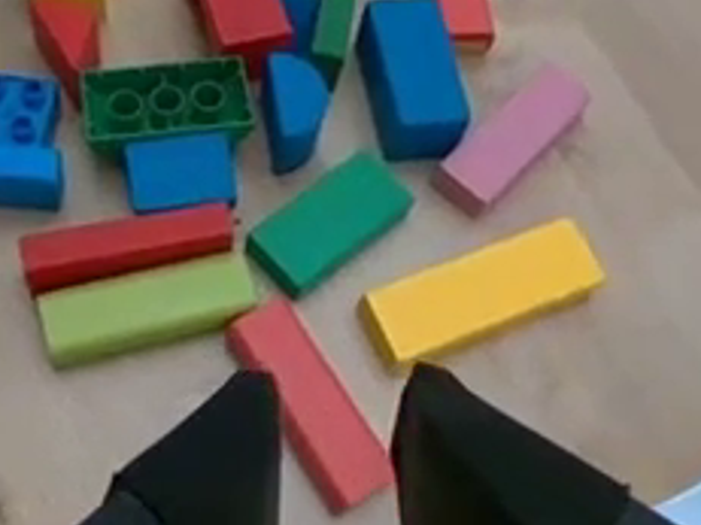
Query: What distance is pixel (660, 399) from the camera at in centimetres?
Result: Depth: 38.0 cm.
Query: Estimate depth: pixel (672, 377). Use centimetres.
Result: 38.5 cm from the camera.
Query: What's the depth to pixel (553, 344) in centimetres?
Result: Around 38.2 cm.
